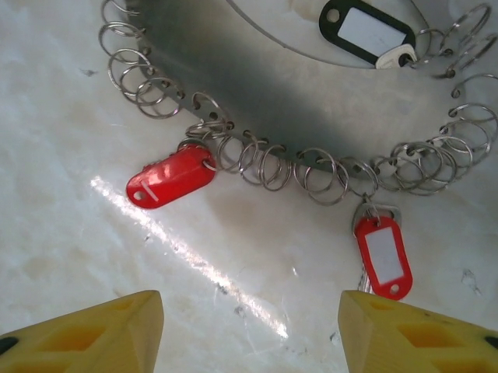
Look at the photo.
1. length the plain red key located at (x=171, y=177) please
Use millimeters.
50 millimeters
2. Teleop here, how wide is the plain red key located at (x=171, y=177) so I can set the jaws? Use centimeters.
2.2 centimeters
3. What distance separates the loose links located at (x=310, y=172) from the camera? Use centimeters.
15.9 centimeters
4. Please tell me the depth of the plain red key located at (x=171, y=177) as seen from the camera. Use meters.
0.157 meters
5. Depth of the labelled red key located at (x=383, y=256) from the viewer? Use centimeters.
16.1 centimeters
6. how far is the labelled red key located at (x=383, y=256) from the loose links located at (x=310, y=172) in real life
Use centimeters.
5.9 centimeters
